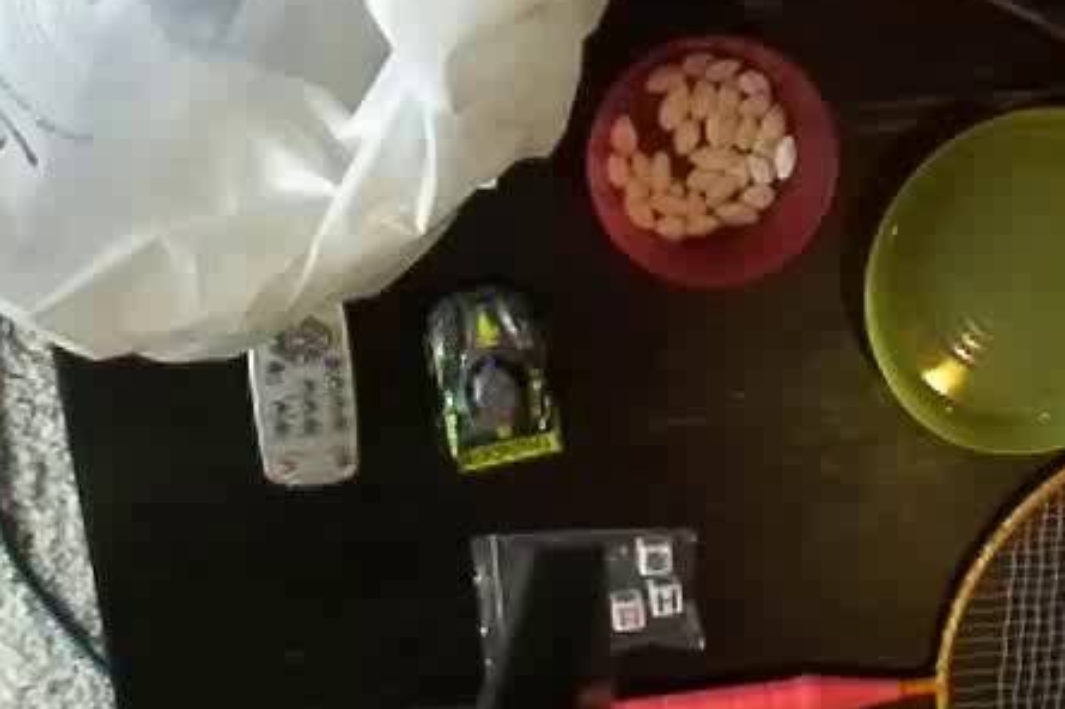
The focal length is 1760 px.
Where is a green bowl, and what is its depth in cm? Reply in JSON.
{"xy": [1025, 283], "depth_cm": 94.5}
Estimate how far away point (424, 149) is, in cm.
54.0
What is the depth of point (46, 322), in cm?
53.6
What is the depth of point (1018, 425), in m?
0.97
